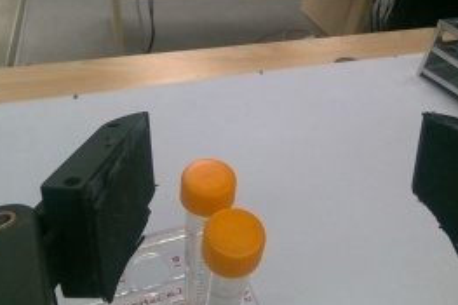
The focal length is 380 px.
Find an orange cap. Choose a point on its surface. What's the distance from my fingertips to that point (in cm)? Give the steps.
Where the fingertips would meet: at (279, 137), depth: about 11.2 cm
Orange cap: at (234, 239), depth: about 12.3 cm
Ahead = object depth - fingertip depth = 12.3 - 11.2 = 1.1 cm
Right of the fingertips: about -1.3 cm
Down from the fingertips: about 3.3 cm
Total distance = sqrt(ahead^2 + right^2 + down^2) = sqrt(1.1^2 + (-1.3)^2 + 3.3^2) = 3.7 cm
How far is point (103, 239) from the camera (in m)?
0.069
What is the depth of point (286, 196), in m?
0.299
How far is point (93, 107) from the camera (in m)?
0.356
